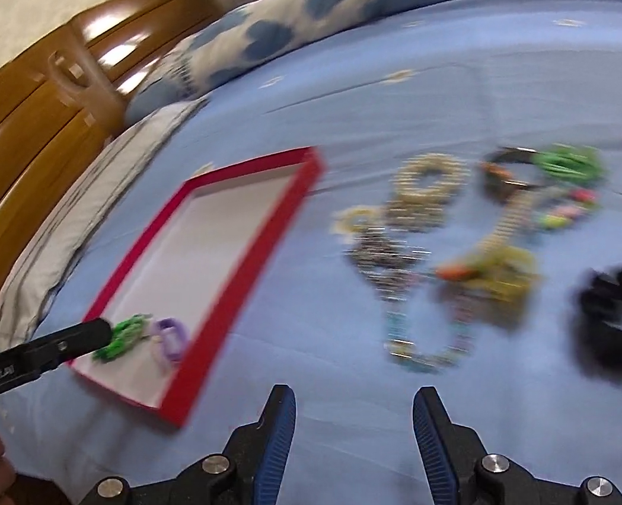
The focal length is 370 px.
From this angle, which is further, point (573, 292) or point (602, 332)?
point (573, 292)

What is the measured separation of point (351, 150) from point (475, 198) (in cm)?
16.4

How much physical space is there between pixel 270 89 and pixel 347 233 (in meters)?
0.520

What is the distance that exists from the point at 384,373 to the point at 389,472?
5.5 centimetres

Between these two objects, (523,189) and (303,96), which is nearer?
(523,189)

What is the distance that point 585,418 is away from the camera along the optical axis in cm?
11.4

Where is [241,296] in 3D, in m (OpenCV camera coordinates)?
(-0.053, 0.032, 0.271)

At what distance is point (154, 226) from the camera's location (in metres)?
0.435

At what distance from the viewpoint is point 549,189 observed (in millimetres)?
214

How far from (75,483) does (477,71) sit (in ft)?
2.057

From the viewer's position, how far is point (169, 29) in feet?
4.221

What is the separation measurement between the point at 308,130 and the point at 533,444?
43.1 cm

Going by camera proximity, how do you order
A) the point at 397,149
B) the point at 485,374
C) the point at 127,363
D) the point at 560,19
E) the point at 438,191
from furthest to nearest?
the point at 560,19
the point at 397,149
the point at 127,363
the point at 438,191
the point at 485,374

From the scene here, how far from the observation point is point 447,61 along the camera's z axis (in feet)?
1.455

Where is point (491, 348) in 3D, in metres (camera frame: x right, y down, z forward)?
(0.091, 0.047, 0.165)

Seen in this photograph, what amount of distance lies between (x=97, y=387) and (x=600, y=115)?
0.546 meters

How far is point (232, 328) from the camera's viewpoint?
26.1 centimetres

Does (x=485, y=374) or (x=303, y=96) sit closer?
(x=485, y=374)

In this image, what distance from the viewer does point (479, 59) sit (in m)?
0.410

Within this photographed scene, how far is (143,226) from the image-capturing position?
518 millimetres

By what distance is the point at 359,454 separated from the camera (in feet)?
0.510

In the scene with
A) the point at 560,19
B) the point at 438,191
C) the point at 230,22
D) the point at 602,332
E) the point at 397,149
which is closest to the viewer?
the point at 602,332

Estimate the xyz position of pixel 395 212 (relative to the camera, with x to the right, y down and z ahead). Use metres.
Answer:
(0.063, -0.031, 0.272)
